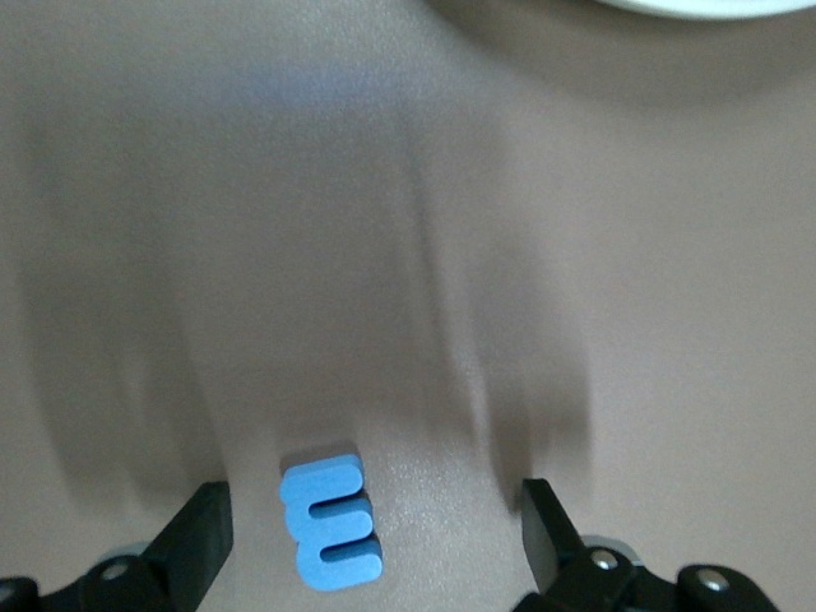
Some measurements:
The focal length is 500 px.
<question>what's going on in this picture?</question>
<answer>a blue letter-shaped piece lies on a greyish-beige surface between two black gripper fingers, with soft shadows across the surface and the edge of something white at the top right.</answer>
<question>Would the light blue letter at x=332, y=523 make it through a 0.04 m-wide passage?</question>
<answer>yes</answer>
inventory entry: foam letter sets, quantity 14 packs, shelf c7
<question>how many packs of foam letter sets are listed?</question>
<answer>the entry lists 14 packs.</answer>
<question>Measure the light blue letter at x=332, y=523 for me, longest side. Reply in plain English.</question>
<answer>My estimate is 0.038 m.</answer>
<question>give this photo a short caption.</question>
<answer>a blue foam-like letter resting between two gripper fingers on a plain surface.</answer>
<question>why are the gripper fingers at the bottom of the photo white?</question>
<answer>they aren't white, they're black.</answer>
